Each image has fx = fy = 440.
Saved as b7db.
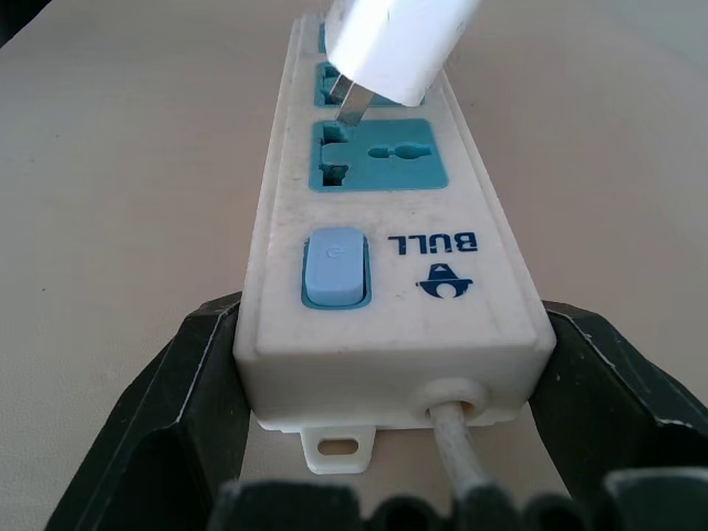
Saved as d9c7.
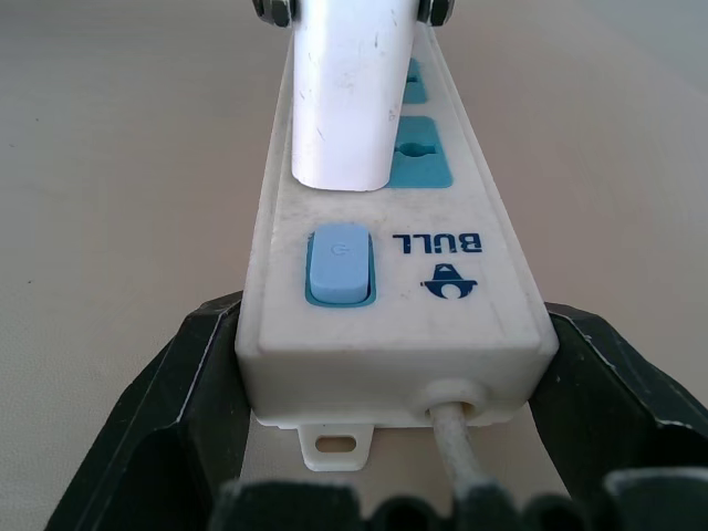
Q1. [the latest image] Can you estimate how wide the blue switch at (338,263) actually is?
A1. about 1.2 cm

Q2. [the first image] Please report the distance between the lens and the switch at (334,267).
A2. about 8.0 cm

